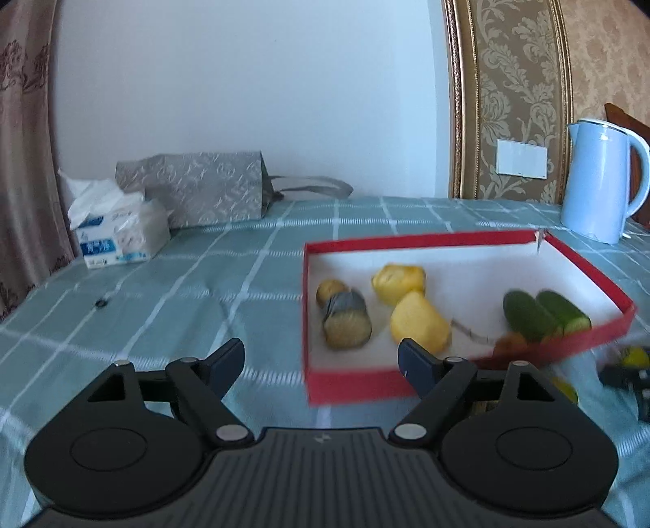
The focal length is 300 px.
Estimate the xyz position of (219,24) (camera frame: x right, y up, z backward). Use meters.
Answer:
(-0.275, 0.660, -0.578)

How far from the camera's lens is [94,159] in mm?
733

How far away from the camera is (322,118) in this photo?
703mm

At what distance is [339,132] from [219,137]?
0.316 m

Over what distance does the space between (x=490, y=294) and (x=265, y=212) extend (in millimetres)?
402

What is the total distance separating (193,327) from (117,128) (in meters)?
0.828

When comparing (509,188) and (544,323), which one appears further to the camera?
(509,188)

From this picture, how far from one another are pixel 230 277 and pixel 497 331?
28.1cm

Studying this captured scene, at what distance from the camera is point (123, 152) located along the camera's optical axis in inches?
28.79

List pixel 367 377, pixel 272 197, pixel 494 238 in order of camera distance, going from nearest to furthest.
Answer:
1. pixel 367 377
2. pixel 494 238
3. pixel 272 197

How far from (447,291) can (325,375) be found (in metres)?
0.177

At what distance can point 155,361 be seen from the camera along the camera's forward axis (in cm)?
21.3

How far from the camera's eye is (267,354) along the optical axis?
225 mm

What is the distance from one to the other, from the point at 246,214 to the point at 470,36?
67.1 centimetres

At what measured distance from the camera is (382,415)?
0.556 ft

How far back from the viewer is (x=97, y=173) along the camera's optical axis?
75.5 centimetres

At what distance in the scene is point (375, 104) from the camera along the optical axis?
2.234 ft

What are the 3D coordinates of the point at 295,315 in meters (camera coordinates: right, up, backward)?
(-0.024, -0.040, -0.271)

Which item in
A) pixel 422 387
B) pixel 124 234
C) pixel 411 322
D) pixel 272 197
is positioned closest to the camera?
pixel 422 387

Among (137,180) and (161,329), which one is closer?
(161,329)

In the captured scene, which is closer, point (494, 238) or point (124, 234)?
point (494, 238)

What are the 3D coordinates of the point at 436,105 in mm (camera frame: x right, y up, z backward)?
(297, 431, -669)

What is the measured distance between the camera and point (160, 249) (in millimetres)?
428
